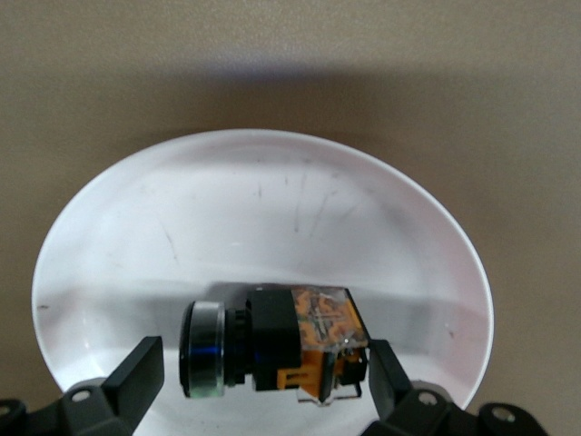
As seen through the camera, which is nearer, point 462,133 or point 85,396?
point 85,396

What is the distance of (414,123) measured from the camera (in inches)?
4.91

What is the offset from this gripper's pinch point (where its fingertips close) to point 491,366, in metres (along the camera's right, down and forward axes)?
(0.107, 0.011, 0.005)

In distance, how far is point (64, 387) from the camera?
0.154 metres

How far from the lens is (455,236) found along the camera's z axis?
12.5cm

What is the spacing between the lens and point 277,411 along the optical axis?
0.180m

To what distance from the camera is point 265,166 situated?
126 mm

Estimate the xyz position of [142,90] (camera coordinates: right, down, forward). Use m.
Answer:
(-0.053, -0.046, 0.123)

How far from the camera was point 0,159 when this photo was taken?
0.135 meters

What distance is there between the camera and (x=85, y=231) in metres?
0.132

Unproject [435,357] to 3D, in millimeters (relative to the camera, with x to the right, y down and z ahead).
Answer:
(64, 62, 156)

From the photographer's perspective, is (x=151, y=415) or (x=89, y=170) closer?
(x=89, y=170)

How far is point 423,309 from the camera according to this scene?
14.9 centimetres

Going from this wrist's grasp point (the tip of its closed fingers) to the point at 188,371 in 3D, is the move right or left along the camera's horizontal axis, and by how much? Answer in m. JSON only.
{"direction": "left", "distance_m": 0.025}

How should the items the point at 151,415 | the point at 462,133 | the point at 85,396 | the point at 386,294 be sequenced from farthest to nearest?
1. the point at 151,415
2. the point at 386,294
3. the point at 462,133
4. the point at 85,396

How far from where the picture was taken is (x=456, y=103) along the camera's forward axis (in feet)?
0.399

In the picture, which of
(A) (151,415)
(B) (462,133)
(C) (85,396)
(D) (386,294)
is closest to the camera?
(C) (85,396)

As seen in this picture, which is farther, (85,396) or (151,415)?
(151,415)

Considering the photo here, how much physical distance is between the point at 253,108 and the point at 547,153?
0.109m

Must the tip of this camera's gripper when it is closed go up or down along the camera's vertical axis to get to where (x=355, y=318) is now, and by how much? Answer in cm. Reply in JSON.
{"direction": "up", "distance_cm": 2.2}

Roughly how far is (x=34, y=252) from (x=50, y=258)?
2.8cm

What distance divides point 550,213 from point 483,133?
45 millimetres

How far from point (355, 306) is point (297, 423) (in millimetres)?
87

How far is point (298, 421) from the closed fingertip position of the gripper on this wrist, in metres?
0.051

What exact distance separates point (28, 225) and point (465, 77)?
7.04 inches

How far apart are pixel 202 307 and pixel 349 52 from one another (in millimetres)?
104

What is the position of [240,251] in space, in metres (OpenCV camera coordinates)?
(-0.021, 0.013, 0.143)
